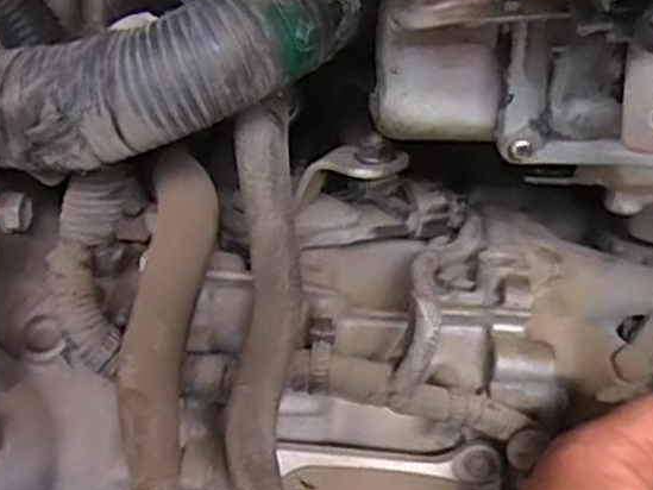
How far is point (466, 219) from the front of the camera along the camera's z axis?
420 mm

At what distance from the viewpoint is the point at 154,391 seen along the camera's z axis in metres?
0.311

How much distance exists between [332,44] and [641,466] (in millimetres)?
183

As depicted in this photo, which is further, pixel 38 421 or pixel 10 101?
pixel 38 421

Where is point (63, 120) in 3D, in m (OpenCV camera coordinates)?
(-0.086, -0.041, 0.253)

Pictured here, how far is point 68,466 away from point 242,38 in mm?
218

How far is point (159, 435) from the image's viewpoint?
0.311 metres

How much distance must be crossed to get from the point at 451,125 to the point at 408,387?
0.416ft

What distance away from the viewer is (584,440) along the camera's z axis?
304mm

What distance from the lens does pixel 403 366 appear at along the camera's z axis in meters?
0.342

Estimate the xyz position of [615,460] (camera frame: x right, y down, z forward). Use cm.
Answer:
(10.0, 7.5, 29.4)

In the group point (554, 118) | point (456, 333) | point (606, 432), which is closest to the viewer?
point (554, 118)

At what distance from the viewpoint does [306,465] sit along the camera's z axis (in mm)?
383

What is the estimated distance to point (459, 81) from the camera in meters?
0.256

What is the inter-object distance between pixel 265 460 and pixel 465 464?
0.119 m

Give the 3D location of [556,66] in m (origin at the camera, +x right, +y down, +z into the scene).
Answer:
(0.062, -0.049, 0.229)

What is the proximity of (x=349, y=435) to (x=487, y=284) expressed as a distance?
0.101m

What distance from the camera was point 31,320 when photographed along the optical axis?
14.31 inches

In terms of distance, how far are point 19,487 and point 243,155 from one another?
0.580 ft

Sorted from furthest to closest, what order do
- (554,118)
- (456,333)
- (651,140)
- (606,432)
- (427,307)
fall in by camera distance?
1. (456,333)
2. (427,307)
3. (606,432)
4. (554,118)
5. (651,140)

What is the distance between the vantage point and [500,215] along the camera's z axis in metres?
0.442

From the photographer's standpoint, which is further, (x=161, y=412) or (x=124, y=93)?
(x=161, y=412)
